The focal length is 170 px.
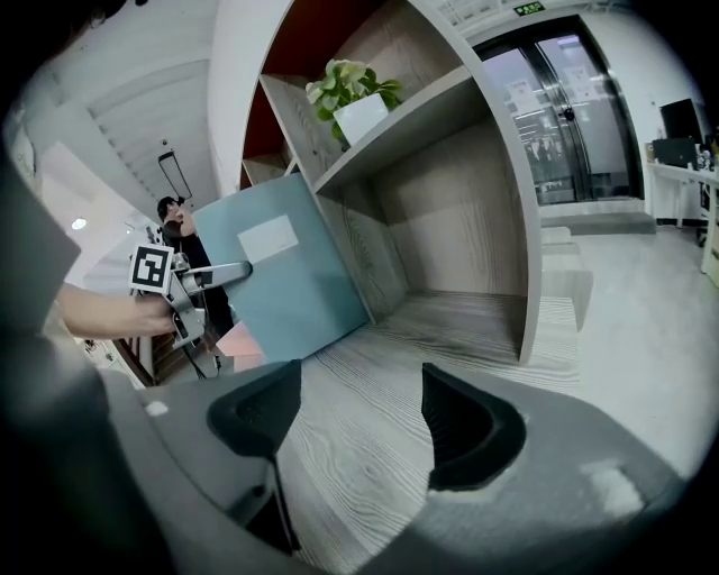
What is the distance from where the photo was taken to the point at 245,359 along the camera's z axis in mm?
411

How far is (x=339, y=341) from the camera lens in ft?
1.073

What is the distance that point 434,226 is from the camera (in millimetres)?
281

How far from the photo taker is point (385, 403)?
0.177 metres

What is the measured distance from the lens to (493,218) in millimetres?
202

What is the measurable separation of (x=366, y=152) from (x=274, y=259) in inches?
8.05

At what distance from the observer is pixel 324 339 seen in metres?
0.302

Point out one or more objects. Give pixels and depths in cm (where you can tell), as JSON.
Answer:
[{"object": "blue box", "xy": [281, 271], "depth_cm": 26.1}, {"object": "upright divider", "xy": [510, 201]}]

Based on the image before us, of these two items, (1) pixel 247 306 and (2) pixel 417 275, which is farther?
(2) pixel 417 275

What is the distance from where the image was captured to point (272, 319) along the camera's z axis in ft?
0.867

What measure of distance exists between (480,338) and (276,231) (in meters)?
0.341

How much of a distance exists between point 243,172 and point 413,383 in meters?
0.763

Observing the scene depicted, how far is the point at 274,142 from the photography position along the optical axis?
407 mm

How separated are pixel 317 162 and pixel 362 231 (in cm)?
14.6

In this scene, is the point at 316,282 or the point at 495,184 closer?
the point at 495,184

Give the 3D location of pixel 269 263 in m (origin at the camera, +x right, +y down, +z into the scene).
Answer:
(-0.146, -0.029, 0.253)

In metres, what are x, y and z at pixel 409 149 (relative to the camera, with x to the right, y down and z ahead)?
(0.073, -0.194, 0.207)
